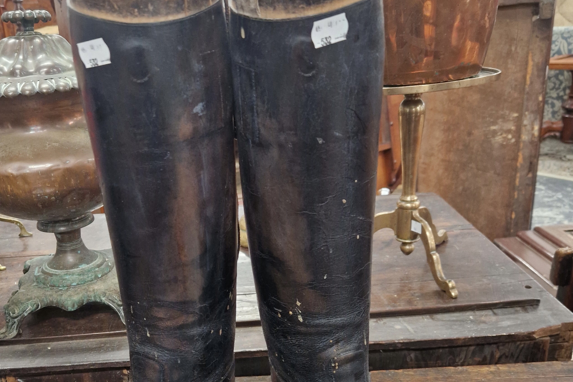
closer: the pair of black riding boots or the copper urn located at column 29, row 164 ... The pair of black riding boots.
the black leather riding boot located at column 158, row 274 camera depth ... 22.1 inches.
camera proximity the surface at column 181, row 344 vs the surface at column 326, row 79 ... The surface at column 326, row 79.
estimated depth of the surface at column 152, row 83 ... 20.0 inches.
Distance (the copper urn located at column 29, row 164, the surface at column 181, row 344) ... 13.1 inches.
